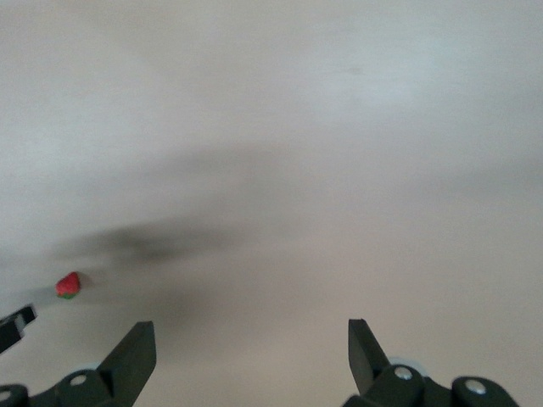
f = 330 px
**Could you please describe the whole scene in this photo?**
The photo looks onto a plain, pale surface with soft shadows across it. A small red strawberry with a green end lies towards the left, and black gripper parts reach in from the bottom and the left edge. Most of the surface is empty.

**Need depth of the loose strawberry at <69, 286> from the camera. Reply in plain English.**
The distance from the camera to the loose strawberry at <69, 286> is 0.491 metres.

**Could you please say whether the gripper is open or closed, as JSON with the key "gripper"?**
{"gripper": "open"}

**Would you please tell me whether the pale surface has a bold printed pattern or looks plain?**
It looks plain, with only soft shadows and patches of light on it.

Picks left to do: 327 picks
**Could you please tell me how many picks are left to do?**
There are 327 picks left to do.

